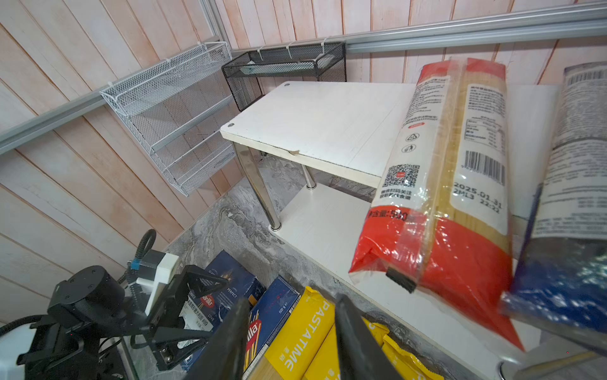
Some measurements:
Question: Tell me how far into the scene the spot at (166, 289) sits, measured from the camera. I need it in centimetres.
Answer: Maybe 34.9 centimetres.

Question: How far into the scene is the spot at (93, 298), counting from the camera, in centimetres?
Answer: Its depth is about 30.2 centimetres.

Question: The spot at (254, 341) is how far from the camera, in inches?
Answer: Estimated at 16.7 inches.

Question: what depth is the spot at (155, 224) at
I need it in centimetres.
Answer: 72.4 centimetres, roughly.

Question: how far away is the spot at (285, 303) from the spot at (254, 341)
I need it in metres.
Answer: Estimated: 0.088 metres.

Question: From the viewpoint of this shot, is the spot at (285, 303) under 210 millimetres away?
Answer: No.

